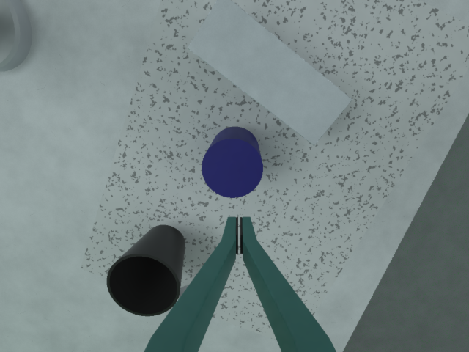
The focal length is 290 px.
| end effector move to the block at [268, 70] (L/R, U/D, F/B) (millimeters) | right 25; up 92; forward 108 |
| axial distance tip to the cup at [148, 276] (millimeters) | 158 |
| TCP correction for the cup at [148, 276] (millimeters) | left 108; down 137 |
| Tool tip up/down in camera frame to the cylinder at [233, 163] | up |
| Wrist image vertical direction from the gripper axis for the spot at [406, 137] | up |
| sideways offset of the cylinder at [233, 163] from fingertips (millimeters) | left 5 |
